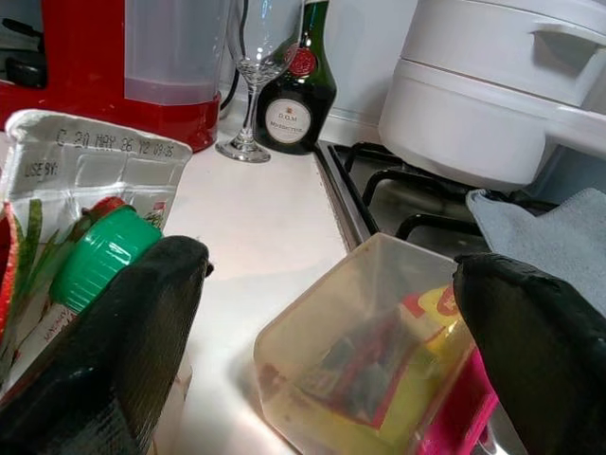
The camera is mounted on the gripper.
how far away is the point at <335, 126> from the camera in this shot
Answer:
Looks like 22.6 in.
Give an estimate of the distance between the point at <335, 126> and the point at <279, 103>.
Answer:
They're about 5.5 in apart.
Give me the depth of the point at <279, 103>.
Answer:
It's about 18.0 in away.
